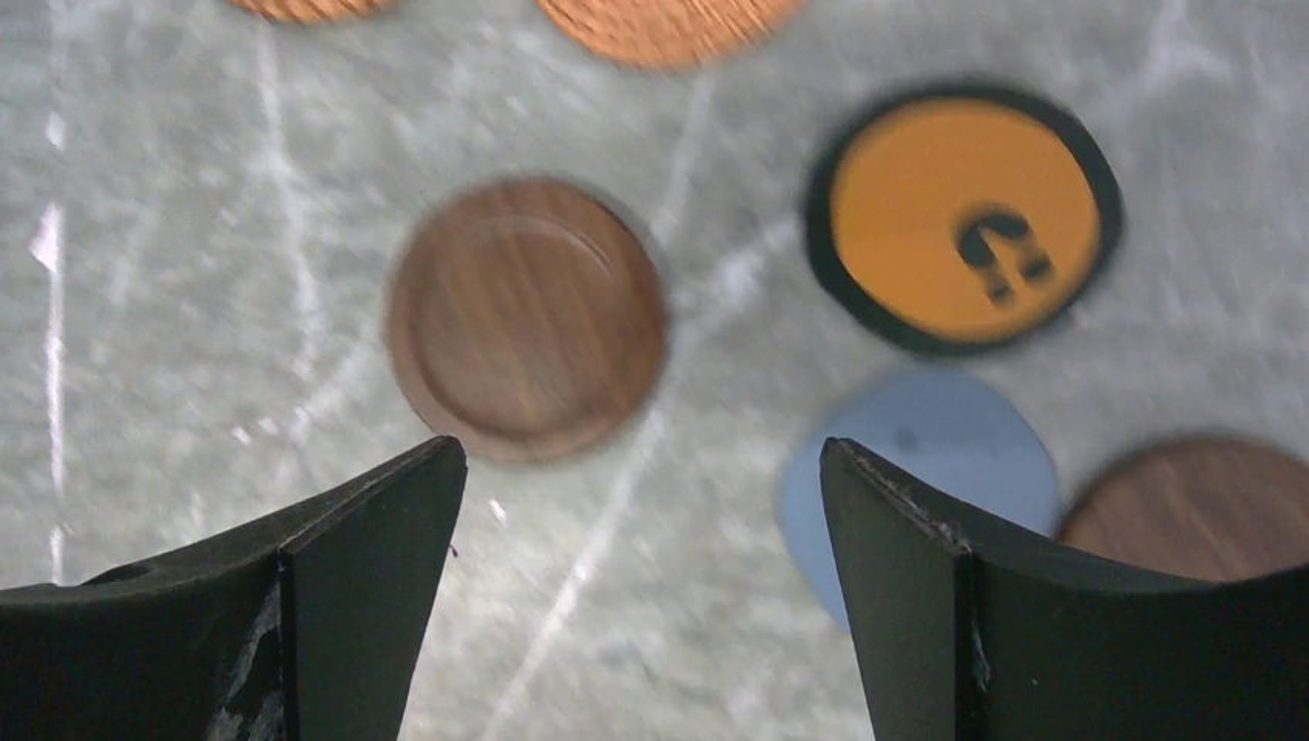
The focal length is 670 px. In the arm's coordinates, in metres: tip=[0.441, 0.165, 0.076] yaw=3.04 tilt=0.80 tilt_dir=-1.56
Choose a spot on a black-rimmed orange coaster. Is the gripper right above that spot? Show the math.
Black-rimmed orange coaster: at (965, 207)
Spot straight below the gripper: (673, 410)
Gap right in the picture ≈ 0.087 m
Gap up in the picture ≈ 0.062 m
Picture right, in the arm's axes = (cos(yaw), sin(yaw)) = (cos(3.04), sin(3.04)) = (-0.995, 0.101)
Picture up, in the arm's axes = (-sin(yaw), cos(yaw)) = (-0.101, -0.995)
Move = gap right × picture right + gap up × picture up = 0.087 × (-0.995, 0.101) + 0.062 × (-0.101, -0.995) = (-0.093, -0.053) m
New position = tip + move = (0.441, 0.165) + (-0.093, -0.053) = (0.348, 0.112) m
Distance to move = √((-0.093)² + (-0.053)²) = 0.107 m
Lined up (within 0.02 m)? 0.107 ≥ 0.02, so no
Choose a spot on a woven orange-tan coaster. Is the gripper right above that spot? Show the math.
Woven orange-tan coaster: at (656, 34)
Spot straight below the gripper: (673, 410)
Gap right in the picture ≈ -0.005 m
Gap up in the picture ≈ 0.114 m
Picture right, in the arm's axes = (cos(yaw), sin(yaw)) = (cos(3.04), sin(3.04)) = (-0.995, 0.101)
Picture up, in the arm's axes = (-sin(yaw), cos(yaw)) = (-0.101, -0.995)
Move = gap right × picture right + gap up × picture up = -0.005 × (-0.995, 0.101) + 0.114 × (-0.101, -0.995) = (-0.007, -0.114) m
New position = tip + move = (0.441, 0.165) + (-0.007, -0.114) = (0.434, 0.051) m
Distance to move = √((-0.007)² + (-0.114)²) = 0.114 m
Lined up (within 0.02 m)? 0.114 ≥ 0.02, so no
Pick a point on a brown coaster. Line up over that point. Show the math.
Brown coaster: at (525, 320)
Spot straight below the gripper: (673, 410)
Gap right in the picture ≈ -0.047 m
Gap up in the picture ≈ 0.029 m
Picture right, in the arm's axes = (cos(yaw), sin(yaw)) = (cos(3.04), sin(3.04)) = (-0.995, 0.101)
Picture up, in the arm's axes = (-sin(yaw), cos(yaw)) = (-0.101, -0.995)
Move = gap right × picture right + gap up × picture up = -0.047 × (-0.995, 0.101) + 0.029 × (-0.101, -0.995) = (0.044, -0.034) m
New position = tip + move = (0.441, 0.165) + (0.044, -0.034) = (0.485, 0.131) m
Distance to move = √(0.044² + (-0.034)²) = 0.056 m
Lined up before the move (within 0.02 m)? 0.056 ≥ 0.02, so no
